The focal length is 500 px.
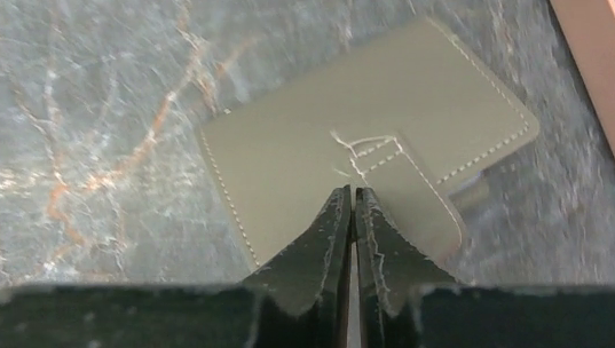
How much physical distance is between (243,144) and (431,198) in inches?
2.83

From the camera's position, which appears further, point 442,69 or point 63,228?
point 63,228

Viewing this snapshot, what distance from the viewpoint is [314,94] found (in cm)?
18.6

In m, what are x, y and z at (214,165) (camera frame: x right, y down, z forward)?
(-0.033, -0.003, 0.183)

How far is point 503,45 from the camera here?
8.17 inches

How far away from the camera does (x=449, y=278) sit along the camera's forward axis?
78 mm

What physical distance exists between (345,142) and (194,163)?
0.073m

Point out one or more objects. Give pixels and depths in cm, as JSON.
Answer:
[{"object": "card holder", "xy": [288, 163], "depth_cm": 17.0}, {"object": "small strap", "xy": [396, 168], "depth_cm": 15.6}, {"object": "pink oval tray", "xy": [576, 37], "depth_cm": 19.2}]

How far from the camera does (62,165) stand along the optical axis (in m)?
0.207

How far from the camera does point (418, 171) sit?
15.5 cm

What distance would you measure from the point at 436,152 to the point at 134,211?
0.126 m

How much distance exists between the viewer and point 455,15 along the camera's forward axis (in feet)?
0.670

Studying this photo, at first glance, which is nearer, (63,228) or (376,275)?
(376,275)

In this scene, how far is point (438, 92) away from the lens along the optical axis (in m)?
0.169

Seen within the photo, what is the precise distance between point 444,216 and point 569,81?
0.115 m

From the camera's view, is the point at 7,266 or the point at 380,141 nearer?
the point at 380,141

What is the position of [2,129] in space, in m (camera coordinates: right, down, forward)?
(-0.117, -0.018, 0.203)

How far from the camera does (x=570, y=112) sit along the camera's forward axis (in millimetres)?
215
